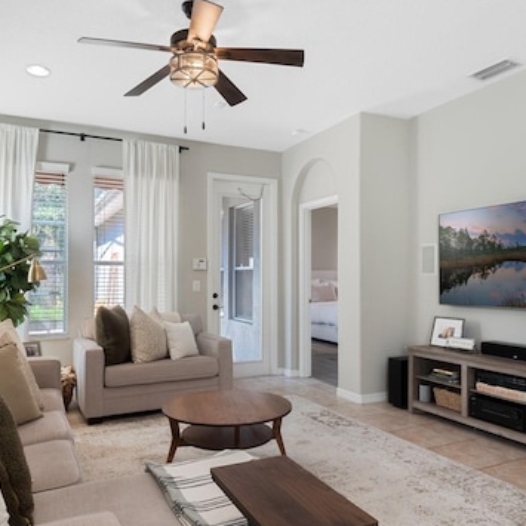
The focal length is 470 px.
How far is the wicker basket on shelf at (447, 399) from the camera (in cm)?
386.9
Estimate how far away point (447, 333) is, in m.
4.12
